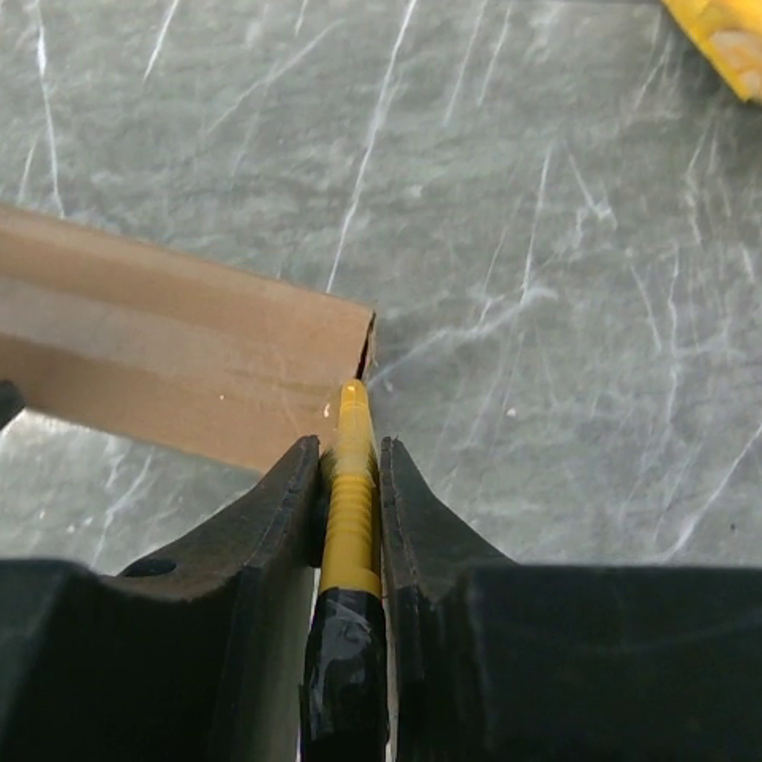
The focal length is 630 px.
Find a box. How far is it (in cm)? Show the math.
Position in the image: (89, 342)
Edges: (68, 420), (118, 236)
Span in the image = sqrt((118 - 68)^2 + (420 - 236)^2) = 191 px
Real span ≈ 6.2 cm
Distance from the camera = focal length * real span / span in the image = 630 * 6.2 / 191 = 20.5 cm
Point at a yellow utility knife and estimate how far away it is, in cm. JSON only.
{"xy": [350, 477], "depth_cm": 12.6}
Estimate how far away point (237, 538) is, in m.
0.087
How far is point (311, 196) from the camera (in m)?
0.390
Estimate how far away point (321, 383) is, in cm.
19.6
